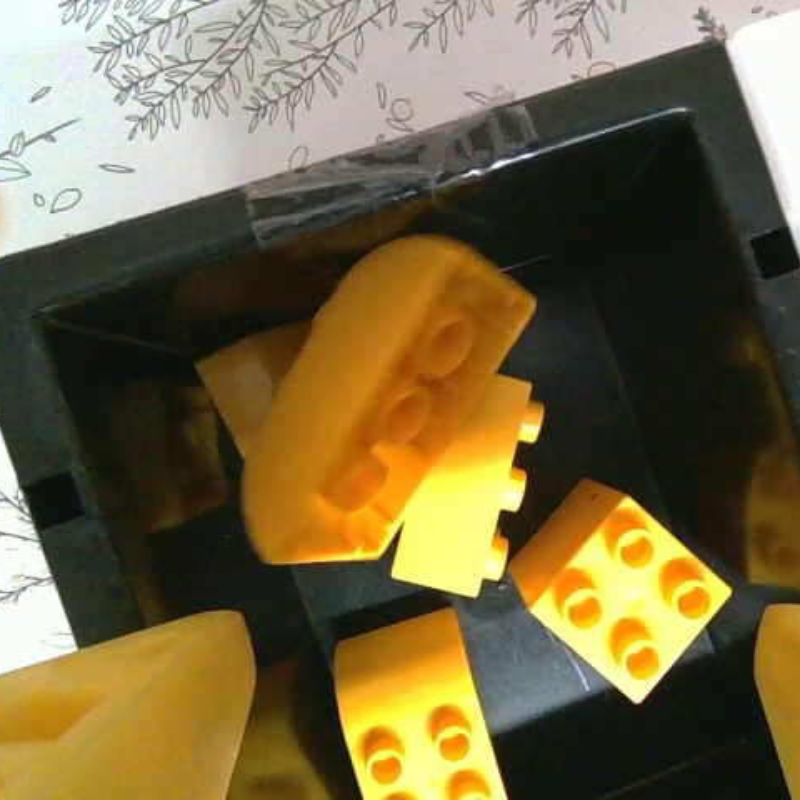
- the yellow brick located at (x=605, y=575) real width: 4.4 cm
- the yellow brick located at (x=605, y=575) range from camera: 13.7 cm
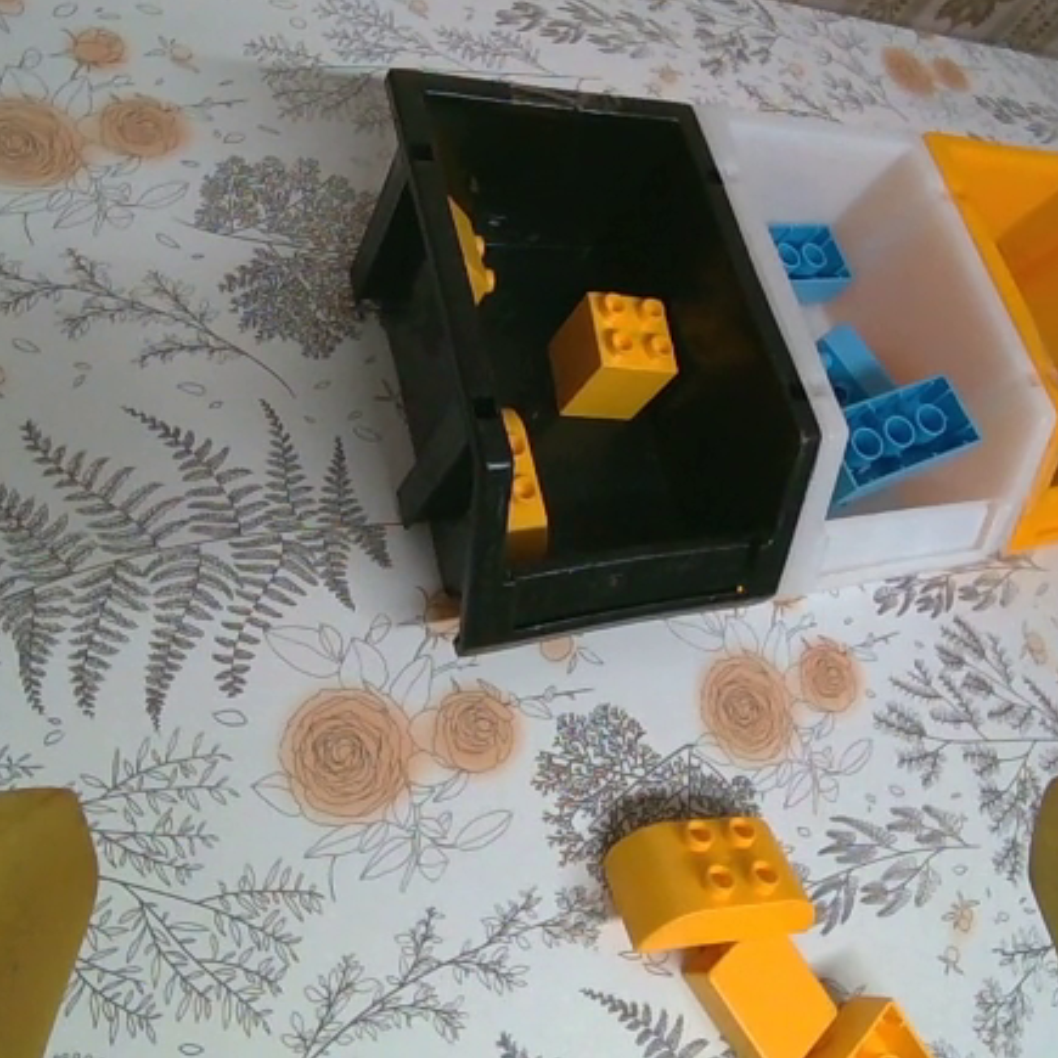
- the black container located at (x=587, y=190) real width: 13.0 cm
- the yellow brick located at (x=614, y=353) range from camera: 33.8 cm
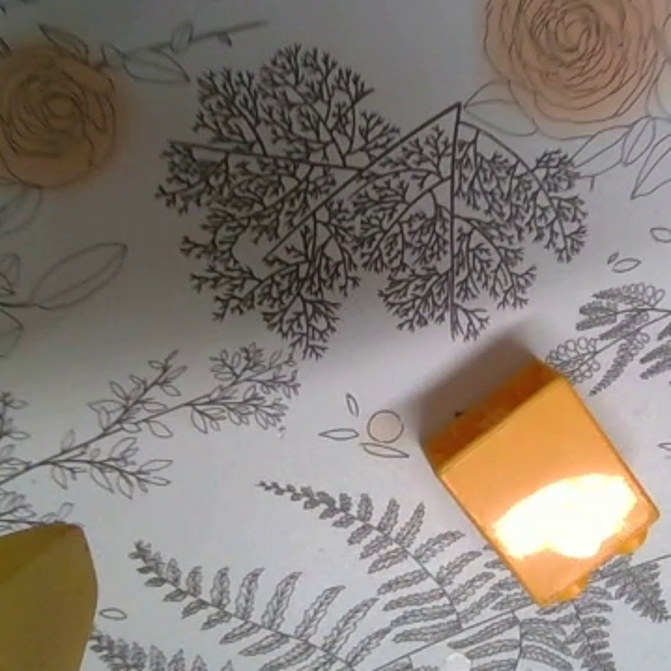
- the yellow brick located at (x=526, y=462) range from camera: 14.2 cm
